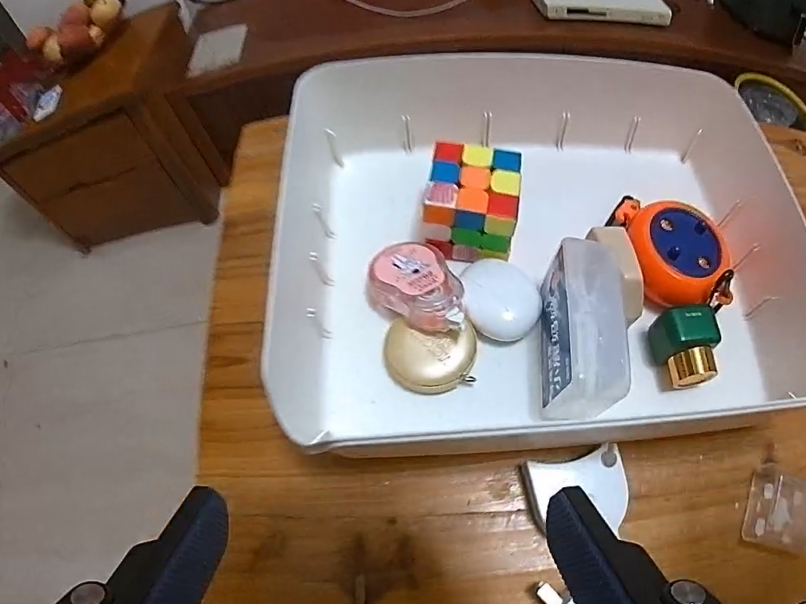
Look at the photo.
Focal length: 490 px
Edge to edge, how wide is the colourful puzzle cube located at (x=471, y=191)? 5.4 centimetres
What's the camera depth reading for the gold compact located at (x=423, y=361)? 27.5 centimetres
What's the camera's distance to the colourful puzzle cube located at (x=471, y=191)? 26.4 centimetres
